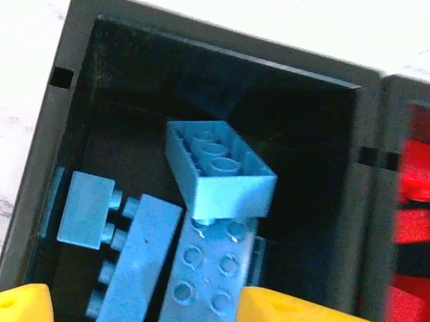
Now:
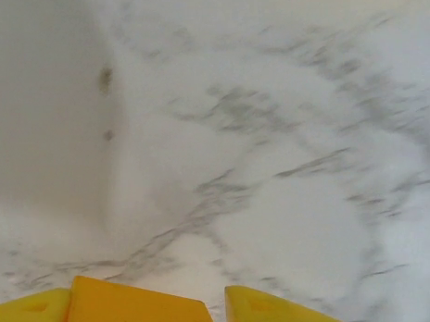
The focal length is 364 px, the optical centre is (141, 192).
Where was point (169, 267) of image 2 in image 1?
out of view
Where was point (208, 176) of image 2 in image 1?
out of view
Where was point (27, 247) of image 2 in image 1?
out of view
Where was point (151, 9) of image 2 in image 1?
out of view
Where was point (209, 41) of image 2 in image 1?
out of view
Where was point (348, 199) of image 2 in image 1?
out of view
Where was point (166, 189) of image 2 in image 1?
out of view
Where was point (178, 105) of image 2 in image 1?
out of view
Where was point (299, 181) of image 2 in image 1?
out of view
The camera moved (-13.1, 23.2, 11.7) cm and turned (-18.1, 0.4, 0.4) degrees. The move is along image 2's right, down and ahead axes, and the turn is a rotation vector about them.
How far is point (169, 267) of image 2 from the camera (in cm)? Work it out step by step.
Match in image 1: out of view, so can't triangulate
Depth ≈ 12.1 cm
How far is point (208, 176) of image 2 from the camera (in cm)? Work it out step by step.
Match in image 1: out of view, so can't triangulate
Depth ≈ 11.7 cm
